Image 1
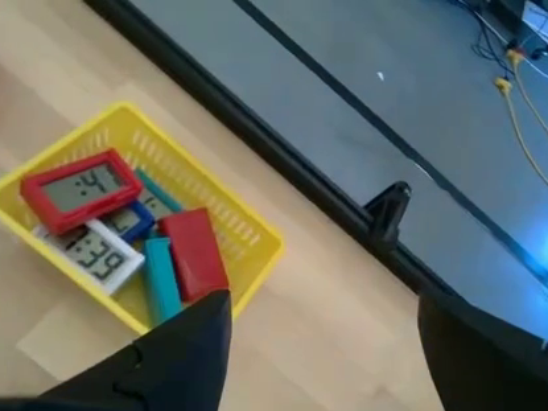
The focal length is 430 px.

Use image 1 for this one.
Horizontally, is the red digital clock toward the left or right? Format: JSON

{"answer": "left"}

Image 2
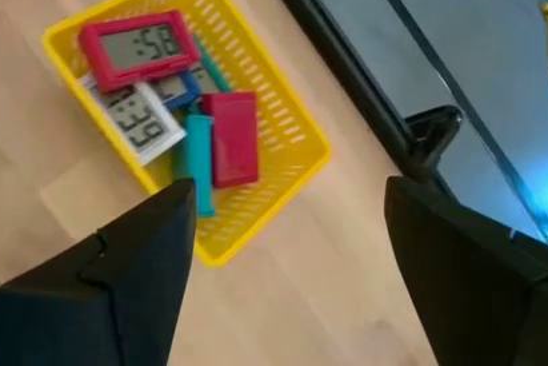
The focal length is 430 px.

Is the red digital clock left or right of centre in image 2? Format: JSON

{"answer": "left"}

